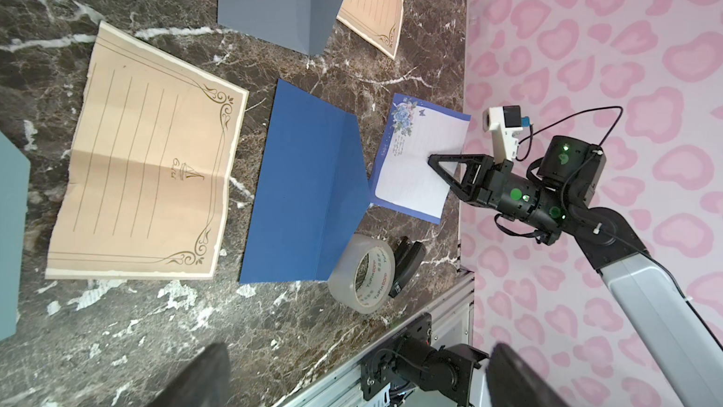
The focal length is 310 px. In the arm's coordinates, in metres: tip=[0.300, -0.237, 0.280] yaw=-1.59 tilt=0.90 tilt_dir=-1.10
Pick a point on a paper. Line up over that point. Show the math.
Paper: pixel (140, 223)
Where the gripper would land: (136, 229)
Offset right in the image ≈ 0.004 m
Offset up in the image ≈ 0.004 m
Image right, in the arm's axes = (cos(yaw), sin(yaw)) = (cos(-1.59), sin(-1.59)) = (-0.019, -1.000)
Image up, in the arm's axes = (-sin(yaw), cos(yaw)) = (1.000, -0.019)
Move = offset right × image right + offset up × image up = 0.004 × (-0.019, -1.000) + 0.004 × (1.000, -0.019) = (0.004, -0.004) m
Target = tip + move = (0.300, -0.237) + (0.004, -0.004) = (0.304, -0.241) m
Length of the move = √(0.004² + (-0.004)²) = 0.006 m
Lined up before moving (within 0.02 m)? 0.006 < 0.02, so yes
